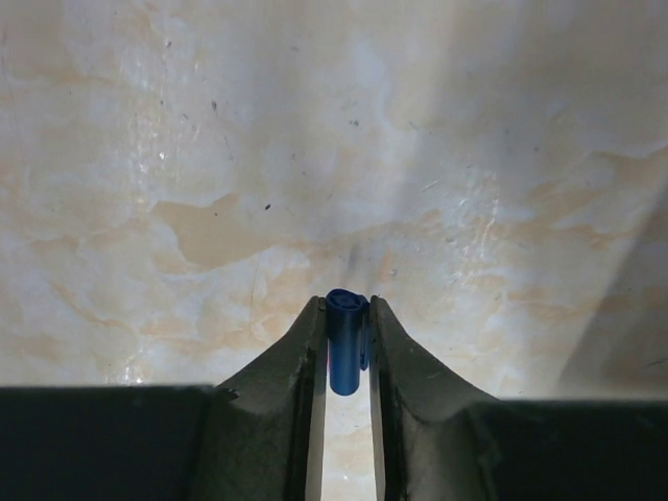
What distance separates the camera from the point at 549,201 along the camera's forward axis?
0.15 metres

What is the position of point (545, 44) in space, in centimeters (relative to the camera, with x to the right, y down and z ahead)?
(6.3, -6.1, 13.0)

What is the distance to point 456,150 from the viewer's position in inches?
5.77

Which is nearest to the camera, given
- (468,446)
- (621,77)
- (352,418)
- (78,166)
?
(468,446)

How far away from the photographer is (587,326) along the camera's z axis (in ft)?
0.58

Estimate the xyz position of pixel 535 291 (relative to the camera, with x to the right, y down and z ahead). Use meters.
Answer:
(0.077, 0.016, 0.170)

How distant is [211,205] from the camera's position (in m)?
0.16

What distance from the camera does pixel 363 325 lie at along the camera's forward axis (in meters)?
0.14

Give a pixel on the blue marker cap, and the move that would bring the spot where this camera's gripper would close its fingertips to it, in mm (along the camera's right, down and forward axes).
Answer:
(347, 350), offset (-1, 13, -4)

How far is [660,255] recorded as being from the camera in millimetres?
160

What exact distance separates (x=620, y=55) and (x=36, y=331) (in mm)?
238

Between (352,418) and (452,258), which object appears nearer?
(452,258)

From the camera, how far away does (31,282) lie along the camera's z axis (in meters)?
0.18

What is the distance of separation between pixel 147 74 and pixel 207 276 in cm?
7.3

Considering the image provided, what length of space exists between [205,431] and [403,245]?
0.444 ft

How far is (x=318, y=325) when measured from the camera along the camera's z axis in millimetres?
117
